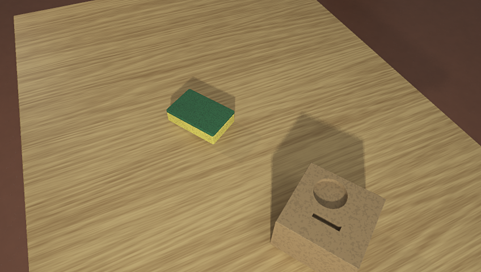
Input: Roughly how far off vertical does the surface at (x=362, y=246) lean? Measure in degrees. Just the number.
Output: 90
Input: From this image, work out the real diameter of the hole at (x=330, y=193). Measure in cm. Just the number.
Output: 5
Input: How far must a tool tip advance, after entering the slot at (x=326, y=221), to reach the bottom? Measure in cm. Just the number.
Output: 1
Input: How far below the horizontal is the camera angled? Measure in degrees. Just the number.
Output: 51
